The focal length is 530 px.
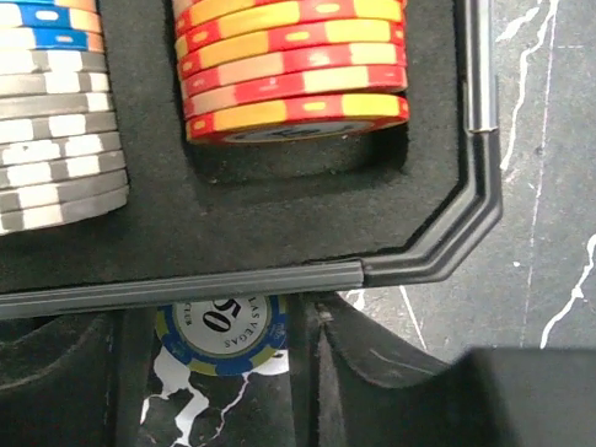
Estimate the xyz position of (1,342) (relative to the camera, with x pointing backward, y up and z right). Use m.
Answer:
(-0.100, -0.023, -0.058)

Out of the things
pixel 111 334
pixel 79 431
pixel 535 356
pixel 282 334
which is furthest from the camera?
pixel 282 334

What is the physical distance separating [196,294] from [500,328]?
0.338 ft

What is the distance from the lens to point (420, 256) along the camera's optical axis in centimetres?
10.0

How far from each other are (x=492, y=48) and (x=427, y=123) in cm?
1.6

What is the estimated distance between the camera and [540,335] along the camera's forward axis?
0.164 m

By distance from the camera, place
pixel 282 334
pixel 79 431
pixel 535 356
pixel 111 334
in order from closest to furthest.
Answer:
pixel 535 356
pixel 79 431
pixel 111 334
pixel 282 334

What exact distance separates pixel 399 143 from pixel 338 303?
0.034 metres

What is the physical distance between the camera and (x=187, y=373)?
15.7 centimetres

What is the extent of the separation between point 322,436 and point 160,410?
0.335ft

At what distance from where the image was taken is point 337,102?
0.080 meters

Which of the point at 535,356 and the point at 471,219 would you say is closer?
the point at 535,356

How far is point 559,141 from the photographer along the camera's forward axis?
0.501 ft

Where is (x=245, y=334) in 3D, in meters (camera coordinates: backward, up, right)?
(-0.150, -0.031, -0.015)

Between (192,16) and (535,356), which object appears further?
(192,16)

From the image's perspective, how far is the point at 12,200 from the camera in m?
0.077

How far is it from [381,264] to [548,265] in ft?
0.272

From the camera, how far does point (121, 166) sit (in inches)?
3.57

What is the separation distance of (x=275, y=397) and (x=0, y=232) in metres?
0.106

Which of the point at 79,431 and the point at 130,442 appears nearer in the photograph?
the point at 79,431

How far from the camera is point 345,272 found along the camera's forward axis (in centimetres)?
9.9

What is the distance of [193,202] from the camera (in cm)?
9.5

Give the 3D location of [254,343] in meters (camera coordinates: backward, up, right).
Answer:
(-0.152, -0.034, -0.013)
